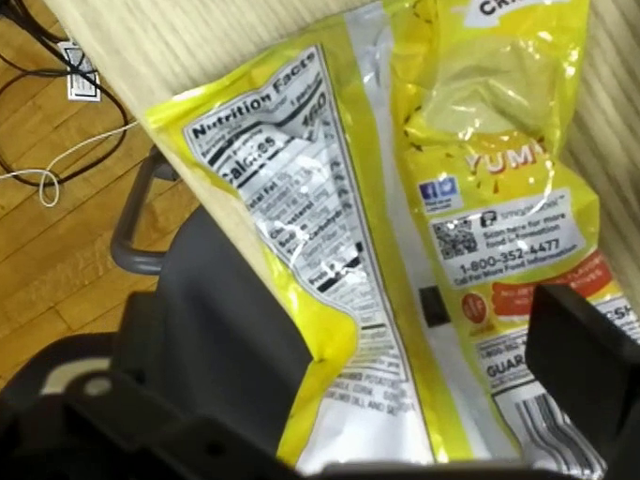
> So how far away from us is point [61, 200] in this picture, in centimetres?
about 109.7 cm
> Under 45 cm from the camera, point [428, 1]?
yes
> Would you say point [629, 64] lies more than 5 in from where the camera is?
yes
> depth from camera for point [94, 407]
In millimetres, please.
about 106 mm
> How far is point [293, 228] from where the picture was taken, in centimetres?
about 18.5 cm
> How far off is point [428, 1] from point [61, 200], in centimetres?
about 101.6 cm
